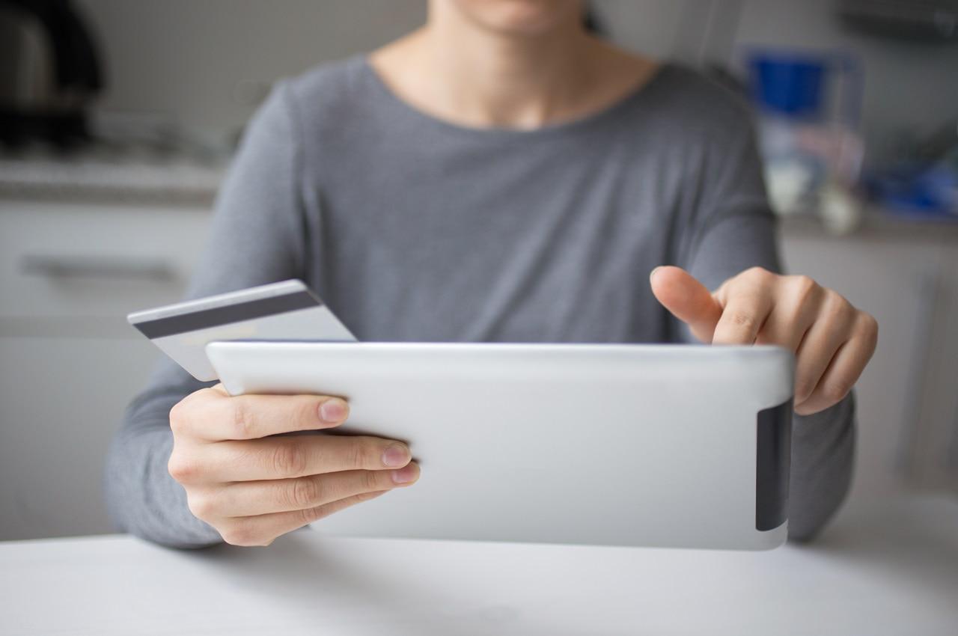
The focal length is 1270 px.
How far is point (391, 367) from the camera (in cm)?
49.9
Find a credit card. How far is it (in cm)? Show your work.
Position in the image: (238, 323)
Endpoints: (142, 332), (331, 311)
Size in the image = √((331 − 142)² + (332 − 311)²) = 190 px
Physical size ≈ 7.6 cm
Distance from the camera = focal length × physical size / size in the image = 1270 × 7.6 / 190 = 50.8 cm
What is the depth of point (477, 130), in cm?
87.0
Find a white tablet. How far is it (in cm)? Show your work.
Position in the image: (556, 438)
Endpoints: (225, 385), (786, 462)
Size in the image = √((786 − 225)² + (462 − 385)²) = 566 px
Physical size ≈ 22.9 cm
Distance from the camera = focal length × physical size / size in the image = 1270 × 22.9 / 566 = 51.4 cm
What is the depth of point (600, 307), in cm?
86.5
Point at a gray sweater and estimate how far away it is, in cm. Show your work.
Position in the image: (480, 242)
Endpoints: (192, 281), (767, 212)
Size in the image = √((767 − 192)² + (281 − 212)²) = 579 px
Physical size ≈ 39.6 cm
Distance from the camera = focal length × physical size / size in the image = 1270 × 39.6 / 579 = 86.9 cm
